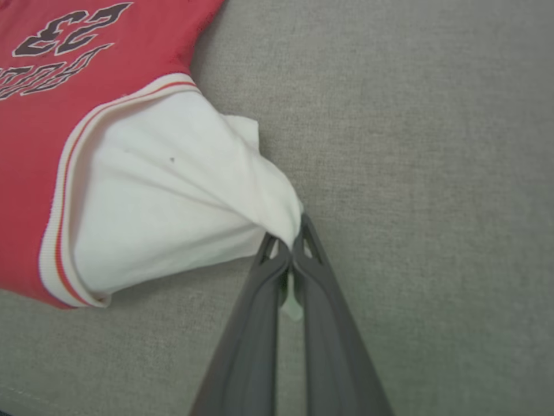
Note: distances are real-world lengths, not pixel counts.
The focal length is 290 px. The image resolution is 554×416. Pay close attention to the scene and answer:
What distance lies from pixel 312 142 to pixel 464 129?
0.086 meters

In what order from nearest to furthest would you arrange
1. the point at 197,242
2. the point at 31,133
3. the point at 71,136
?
1. the point at 197,242
2. the point at 71,136
3. the point at 31,133

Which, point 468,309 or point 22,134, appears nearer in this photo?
point 468,309

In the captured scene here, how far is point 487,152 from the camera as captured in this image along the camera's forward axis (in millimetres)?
146

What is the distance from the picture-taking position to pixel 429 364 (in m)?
0.116

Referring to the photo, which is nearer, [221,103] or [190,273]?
[190,273]

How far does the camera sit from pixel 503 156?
0.144m

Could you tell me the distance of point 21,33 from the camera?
273 millimetres

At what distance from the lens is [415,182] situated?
0.477 feet

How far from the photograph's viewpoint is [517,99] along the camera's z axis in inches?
6.20

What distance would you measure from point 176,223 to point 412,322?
0.111m

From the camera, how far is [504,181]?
0.138m

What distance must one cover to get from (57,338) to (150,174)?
0.110 metres

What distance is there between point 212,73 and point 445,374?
0.221 meters

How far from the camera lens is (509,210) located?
0.133 metres

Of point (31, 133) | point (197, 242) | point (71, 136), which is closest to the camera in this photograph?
point (197, 242)

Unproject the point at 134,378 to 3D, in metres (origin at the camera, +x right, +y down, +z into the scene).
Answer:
(-0.071, 0.084, 0.140)

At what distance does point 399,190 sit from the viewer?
14.5 centimetres

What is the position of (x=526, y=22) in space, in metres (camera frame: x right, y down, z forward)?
(0.180, -0.135, 0.186)

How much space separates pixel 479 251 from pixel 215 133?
0.439 feet

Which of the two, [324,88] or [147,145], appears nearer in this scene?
[147,145]

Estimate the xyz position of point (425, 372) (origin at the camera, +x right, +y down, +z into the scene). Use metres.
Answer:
(0.063, 0.070, 0.116)

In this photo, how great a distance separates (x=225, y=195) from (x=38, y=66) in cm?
25.0
